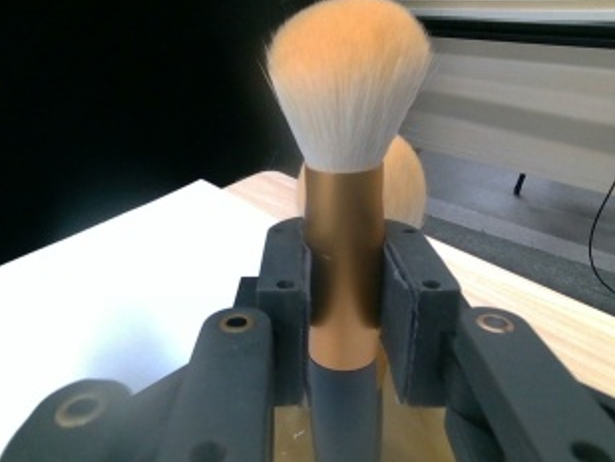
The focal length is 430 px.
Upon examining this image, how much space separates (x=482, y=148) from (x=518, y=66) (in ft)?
0.889

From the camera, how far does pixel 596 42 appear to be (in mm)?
733

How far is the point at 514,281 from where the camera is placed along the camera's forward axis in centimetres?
35.7

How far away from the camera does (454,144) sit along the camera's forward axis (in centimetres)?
144.4

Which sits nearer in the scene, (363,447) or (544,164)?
(363,447)

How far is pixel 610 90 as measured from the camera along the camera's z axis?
105.7 centimetres

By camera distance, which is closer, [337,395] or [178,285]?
[337,395]

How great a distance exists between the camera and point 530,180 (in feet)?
5.663

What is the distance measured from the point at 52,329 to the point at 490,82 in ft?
4.212

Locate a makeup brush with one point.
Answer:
[345, 190]

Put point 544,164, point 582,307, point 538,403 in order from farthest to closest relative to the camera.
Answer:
point 544,164 → point 582,307 → point 538,403

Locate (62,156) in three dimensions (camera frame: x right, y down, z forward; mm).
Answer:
(-517, -158, 903)

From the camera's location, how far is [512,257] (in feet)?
4.478

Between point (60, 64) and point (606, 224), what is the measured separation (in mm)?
1617

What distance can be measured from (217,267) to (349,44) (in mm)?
322

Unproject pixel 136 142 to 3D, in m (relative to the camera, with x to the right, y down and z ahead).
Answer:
(-0.401, -0.208, 1.006)

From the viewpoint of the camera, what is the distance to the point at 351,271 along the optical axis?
8.8cm

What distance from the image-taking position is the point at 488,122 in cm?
132.2
